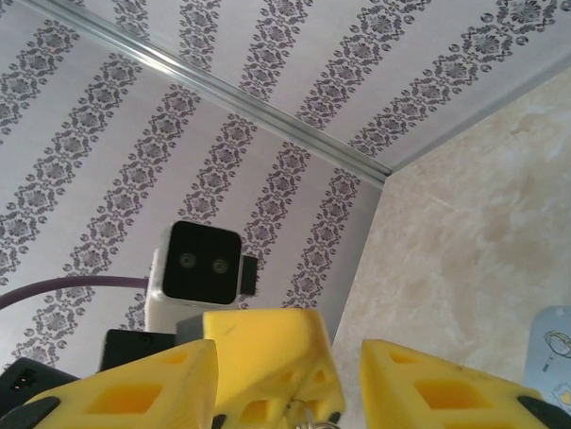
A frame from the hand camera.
Q: Depth of pixel (95, 385) from the viewer?
A: From where the picture was taken, pixel (95, 385) is about 69mm away.
Q: So is pixel (570, 165) further from the camera than 700mm, would you say? True or false?
A: False.
Q: For the log: distance between pixel (402, 115) and pixel (570, 165)?
A: Measured in 3D, the distance from pixel (402, 115) to pixel (570, 165) is 352mm.
Q: How far apart are pixel (95, 385) and pixel (515, 316) in real space, point to point?
A: Measured point to point, pixel (95, 385) and pixel (515, 316) are 387mm apart.
